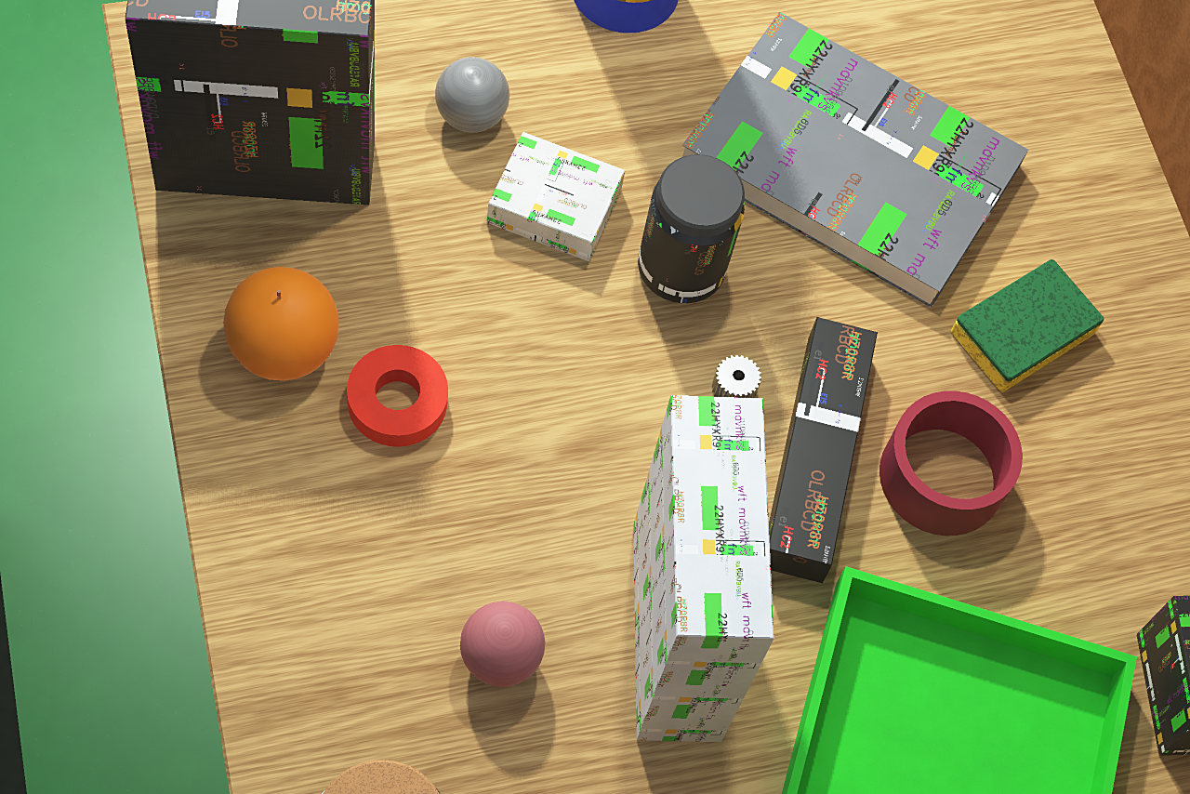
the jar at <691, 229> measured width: 0.06 m
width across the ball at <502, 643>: 0.06 m
